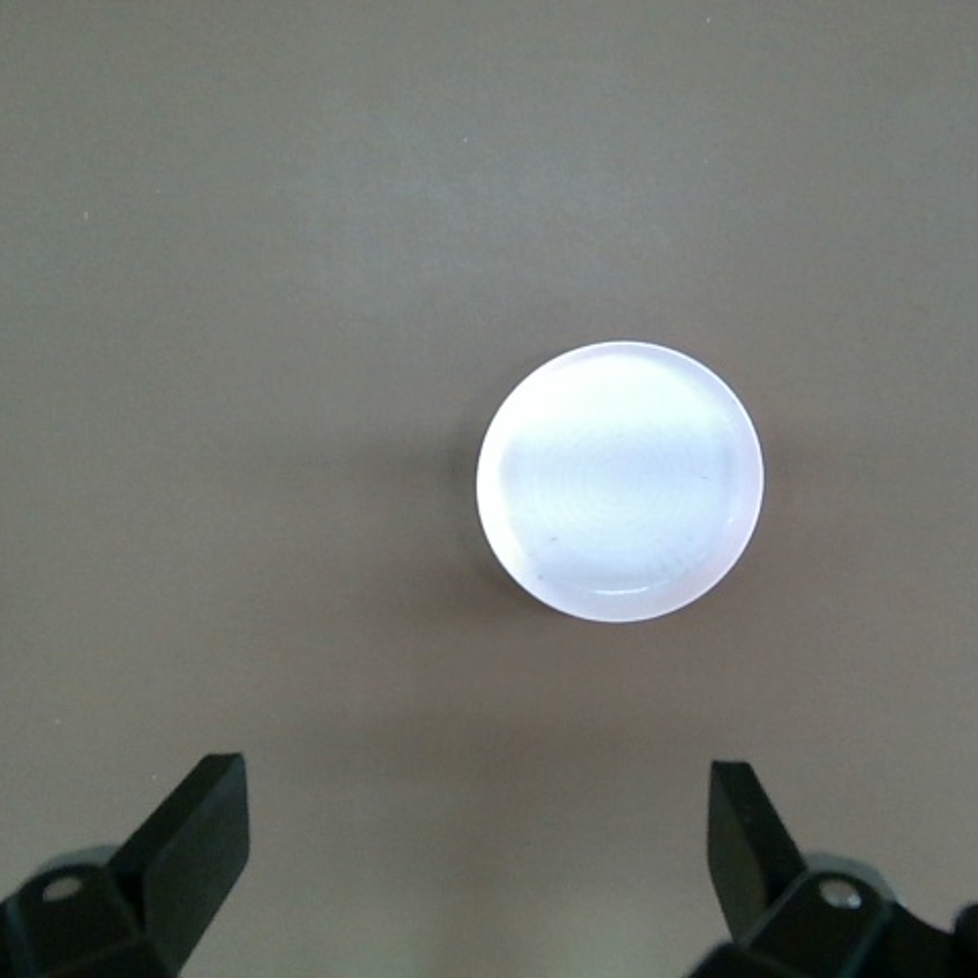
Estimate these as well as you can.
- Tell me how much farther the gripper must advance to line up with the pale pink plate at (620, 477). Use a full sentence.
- The forward offset of the pale pink plate at (620, 477) from the gripper's fingertips along the approach axis is 14.3 inches.
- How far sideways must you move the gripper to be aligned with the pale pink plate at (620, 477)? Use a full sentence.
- Laterally, the pale pink plate at (620, 477) lies away from the gripper tips by 2.7 inches to the right.
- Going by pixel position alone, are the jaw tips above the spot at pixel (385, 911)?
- Yes.
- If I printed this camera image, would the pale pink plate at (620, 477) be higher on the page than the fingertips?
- Yes.
